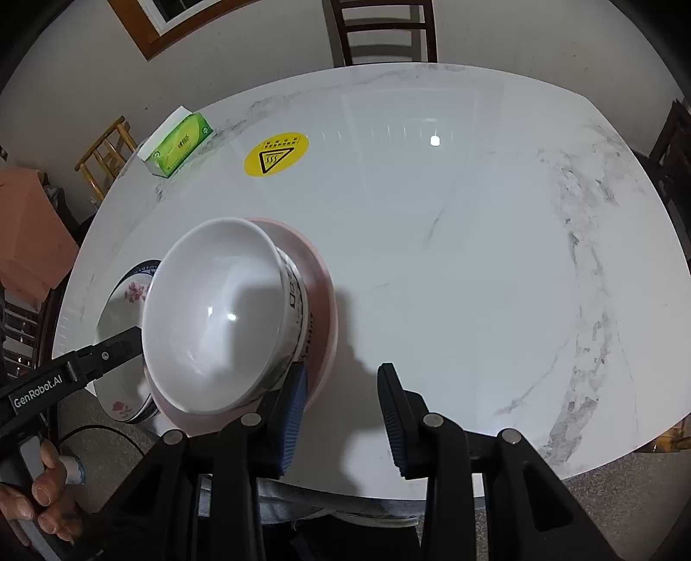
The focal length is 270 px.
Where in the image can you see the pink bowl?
(321,294)

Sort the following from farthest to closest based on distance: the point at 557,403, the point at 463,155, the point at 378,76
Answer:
the point at 378,76 > the point at 463,155 > the point at 557,403

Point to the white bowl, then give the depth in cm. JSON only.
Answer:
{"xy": [215, 314], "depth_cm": 18.1}

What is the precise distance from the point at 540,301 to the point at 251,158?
39.8 centimetres

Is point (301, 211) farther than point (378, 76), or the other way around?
point (378, 76)

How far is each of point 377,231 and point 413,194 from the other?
5.9cm

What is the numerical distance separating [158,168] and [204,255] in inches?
15.29

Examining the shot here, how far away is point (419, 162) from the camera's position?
0.264 meters

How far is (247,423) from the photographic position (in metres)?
0.073

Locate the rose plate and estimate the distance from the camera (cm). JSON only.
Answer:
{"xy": [129, 294], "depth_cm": 25.5}

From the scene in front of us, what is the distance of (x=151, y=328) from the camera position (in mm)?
143

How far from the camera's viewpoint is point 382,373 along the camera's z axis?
11.0cm

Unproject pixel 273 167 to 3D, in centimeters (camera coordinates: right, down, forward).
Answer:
(-9.0, -17.3, 31.1)

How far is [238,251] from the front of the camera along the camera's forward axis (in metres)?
0.164

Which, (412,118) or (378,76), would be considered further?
(378,76)

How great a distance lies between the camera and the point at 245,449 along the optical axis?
6.2 cm

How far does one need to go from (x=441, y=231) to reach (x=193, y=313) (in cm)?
22.0

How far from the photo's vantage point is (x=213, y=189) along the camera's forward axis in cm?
32.6

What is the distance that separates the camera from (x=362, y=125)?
12.23 inches

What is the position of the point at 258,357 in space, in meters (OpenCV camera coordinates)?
(-0.057, 0.041, 0.176)
